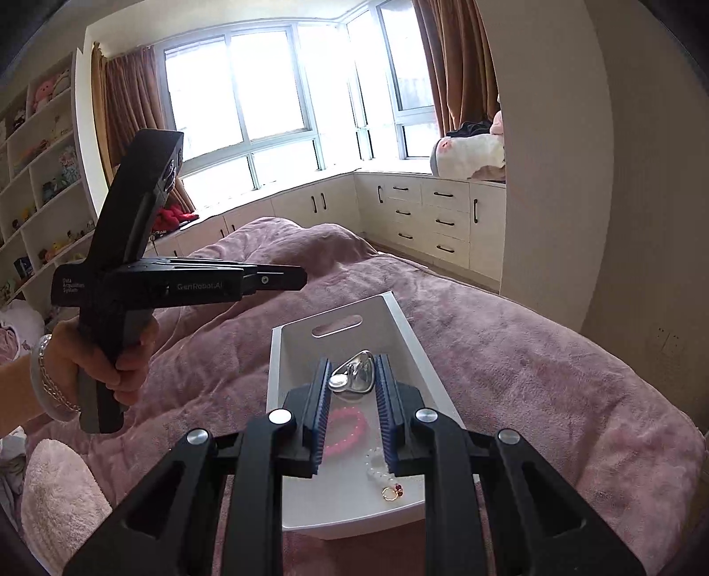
### Tell me: the point at (489, 181) or the point at (403, 455), which is nearer the camera? Tell me briefly.
The point at (403, 455) is closer.

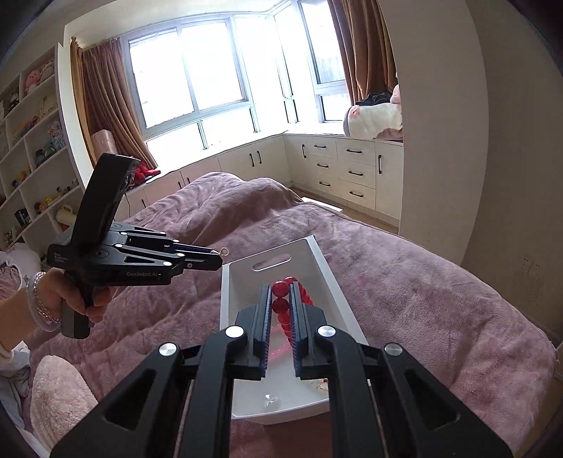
### Tell me: the point at (347, 183) or the point at (306, 124), which is nearer the camera? Tell me briefly.
The point at (347, 183) is closer.

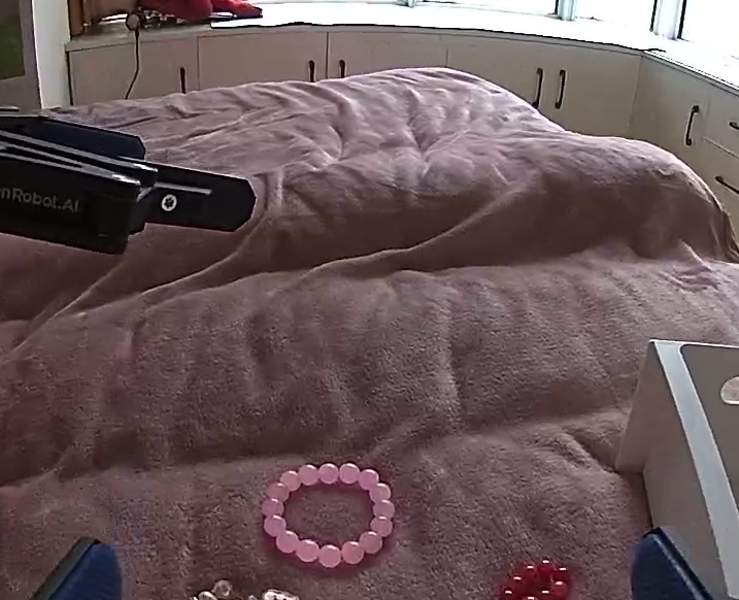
### Tell me: the point at (588, 376) or the point at (49, 181), which is nearer the camera? Tell me briefly.
The point at (49, 181) is closer.

